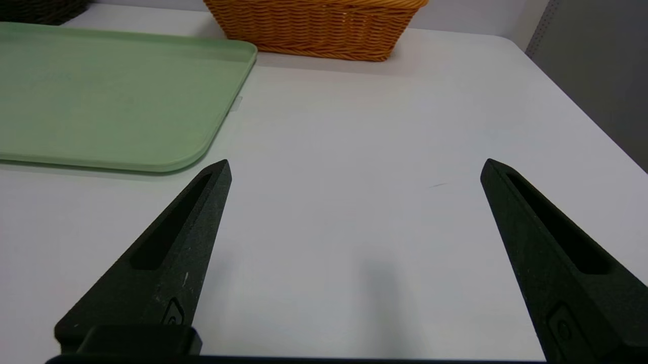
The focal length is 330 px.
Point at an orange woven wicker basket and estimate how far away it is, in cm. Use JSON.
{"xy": [350, 29], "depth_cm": 40.9}
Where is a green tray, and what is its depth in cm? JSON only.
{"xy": [118, 97], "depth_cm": 33.5}
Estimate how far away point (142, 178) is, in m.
0.25
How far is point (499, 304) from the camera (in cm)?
19.4
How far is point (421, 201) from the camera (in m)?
0.26
